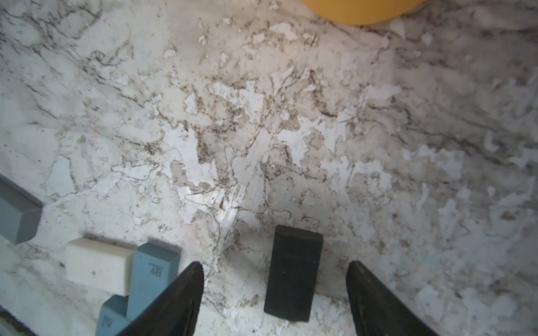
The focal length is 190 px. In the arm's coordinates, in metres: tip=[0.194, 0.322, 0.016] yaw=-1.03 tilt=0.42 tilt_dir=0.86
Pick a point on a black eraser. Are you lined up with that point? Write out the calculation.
Black eraser: pixel (293, 269)
Going straight down, the gripper lands at: (272, 270)
Offset right in the image ≈ 0.011 m
Offset up in the image ≈ 0.001 m
Image right, in the arm's axes = (cos(yaw), sin(yaw)) = (cos(-1.03), sin(-1.03)) = (0.515, -0.857)
Image up, in the arm's axes = (-sin(yaw), cos(yaw)) = (0.857, 0.515)
Move = offset right × image right + offset up × image up = 0.011 × (0.515, -0.857) + 0.001 × (0.857, 0.515) = (0.007, -0.009) m
Goal = tip + move = (0.194, 0.322) + (0.007, -0.009) = (0.201, 0.313) m
Distance to move = √(0.007² + (-0.009)²) = 0.011 m
Lined up (within 0.02 m)? 0.011 < 0.02, so yes
